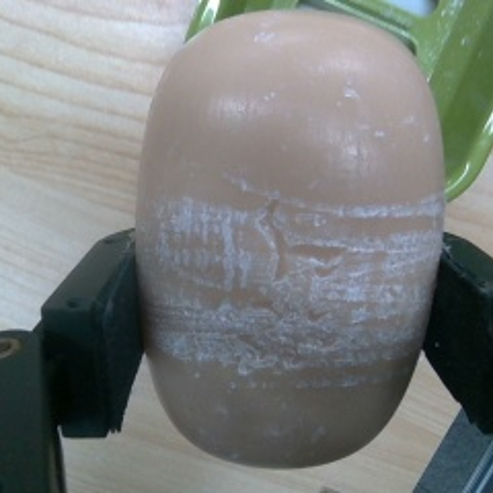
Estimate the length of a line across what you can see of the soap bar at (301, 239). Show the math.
Real span ≈ 5.3 cm
Endpoints: (138, 239), (440, 239)
Span in the image = 440 − 138 = 302 px
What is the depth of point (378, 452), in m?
0.196
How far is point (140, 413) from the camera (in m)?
0.188
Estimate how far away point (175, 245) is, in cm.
7.3
